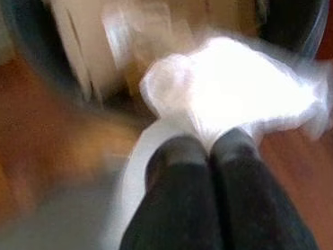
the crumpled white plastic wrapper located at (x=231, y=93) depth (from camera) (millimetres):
104
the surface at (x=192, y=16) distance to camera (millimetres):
442
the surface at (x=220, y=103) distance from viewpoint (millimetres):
100
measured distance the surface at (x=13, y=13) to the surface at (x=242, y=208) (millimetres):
359
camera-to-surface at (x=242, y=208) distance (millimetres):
60
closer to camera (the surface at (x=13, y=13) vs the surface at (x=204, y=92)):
surface at (x=204, y=92)
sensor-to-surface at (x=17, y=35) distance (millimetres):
352
